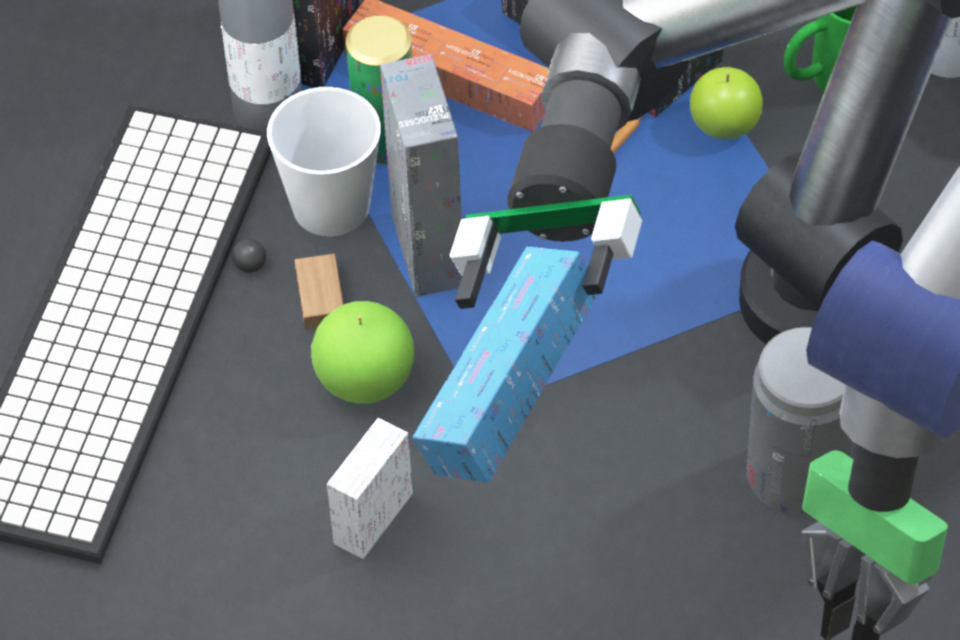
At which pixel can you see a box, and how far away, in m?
(505,365), 2.134 m

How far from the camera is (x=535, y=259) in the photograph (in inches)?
86.49

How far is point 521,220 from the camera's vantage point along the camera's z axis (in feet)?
7.419

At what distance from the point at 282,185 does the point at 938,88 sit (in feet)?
1.846

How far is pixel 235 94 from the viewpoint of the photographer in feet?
8.620

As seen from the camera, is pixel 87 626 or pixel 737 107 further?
pixel 737 107

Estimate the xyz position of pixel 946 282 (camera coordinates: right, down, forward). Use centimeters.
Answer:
(29.6, -2.4, 199.1)

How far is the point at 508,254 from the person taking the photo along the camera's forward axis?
2.568 m

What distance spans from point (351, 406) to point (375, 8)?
0.391 m

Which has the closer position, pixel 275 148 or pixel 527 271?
pixel 527 271

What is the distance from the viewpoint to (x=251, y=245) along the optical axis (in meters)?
2.546

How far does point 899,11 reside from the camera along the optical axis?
2279 mm

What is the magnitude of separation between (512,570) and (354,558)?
12.1 cm

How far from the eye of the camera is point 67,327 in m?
2.514

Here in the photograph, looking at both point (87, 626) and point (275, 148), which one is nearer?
point (87, 626)

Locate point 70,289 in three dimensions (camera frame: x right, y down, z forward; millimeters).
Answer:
(-331, -25, 2537)

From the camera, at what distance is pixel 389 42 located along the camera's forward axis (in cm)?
253.0

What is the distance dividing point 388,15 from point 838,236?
1.605 feet
